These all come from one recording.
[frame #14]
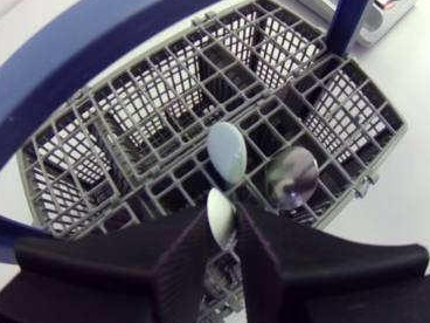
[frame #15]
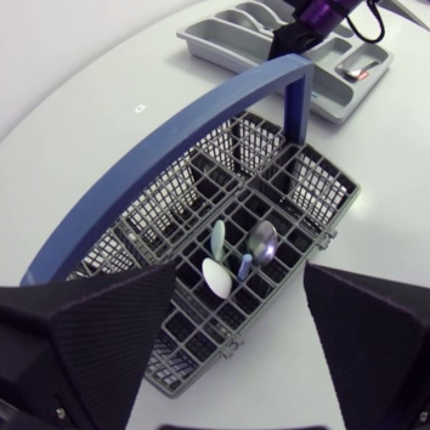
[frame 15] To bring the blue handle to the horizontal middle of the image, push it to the left.
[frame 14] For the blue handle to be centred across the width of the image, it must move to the right.
